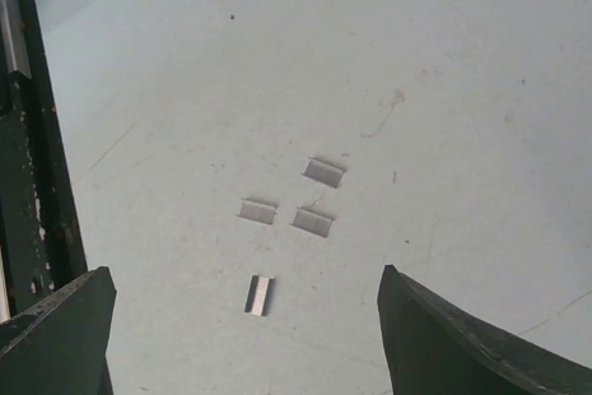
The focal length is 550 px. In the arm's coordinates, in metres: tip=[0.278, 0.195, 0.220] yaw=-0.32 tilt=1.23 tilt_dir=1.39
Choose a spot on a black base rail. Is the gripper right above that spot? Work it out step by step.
Black base rail: at (31, 171)
Spot straight below the gripper: (375, 345)
Error right in the picture ≈ -0.289 m
Error up in the picture ≈ 0.160 m
Picture right, in the arm's axes = (cos(yaw), sin(yaw)) = (cos(-0.32), sin(-0.32)) = (0.949, -0.315)
Picture up, in the arm's axes = (-sin(yaw), cos(yaw)) = (0.315, 0.949)
Move = error right × picture right + error up × picture up = -0.289 × (0.949, -0.315) + 0.160 × (0.315, 0.949) = (-0.224, 0.243) m
Target = tip + move = (0.278, 0.195) + (-0.224, 0.243) = (0.054, 0.438) m
Length of the move = √((-0.224)² + 0.243²) = 0.330 m
Lined up (within 0.02 m)? 0.330 ≥ 0.02, so no
